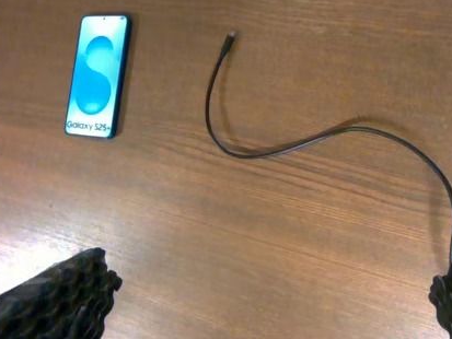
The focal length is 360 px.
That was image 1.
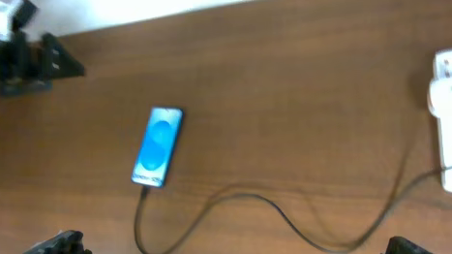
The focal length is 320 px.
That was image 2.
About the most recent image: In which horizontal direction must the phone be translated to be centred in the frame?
right

